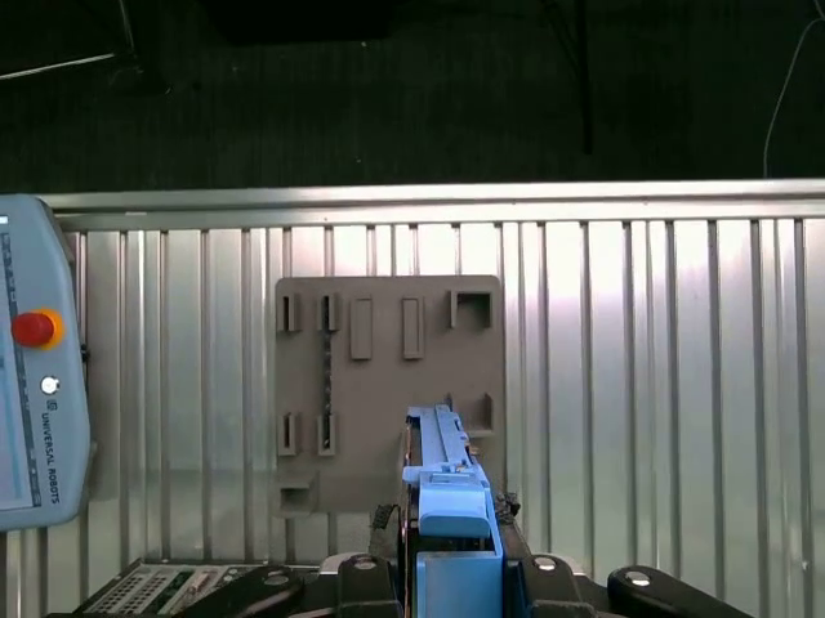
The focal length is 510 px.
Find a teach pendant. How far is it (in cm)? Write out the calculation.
Pixel: (34, 385)
Edges: (45, 204), (45, 525)
Size in the image = 525 − 204 = 321 px
Actual size ≈ 28.5 cm
Distance = focal length × actual size ÷ size in the image = 510 × 28.5 ÷ 321 = 45.3 cm
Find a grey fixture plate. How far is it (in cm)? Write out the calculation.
Pixel: (388, 375)
Edges: (274, 397), (504, 394)
Size in the image = √((504 − 274)² + (397 − 394)²) = 230 px
Actual size ≈ 21.1 cm
Distance = focal length × actual size ÷ size in the image = 510 × 21.1 ÷ 230 = 46.8 cm
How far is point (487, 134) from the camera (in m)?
1.293
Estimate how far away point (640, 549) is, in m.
0.467
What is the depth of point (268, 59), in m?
1.313
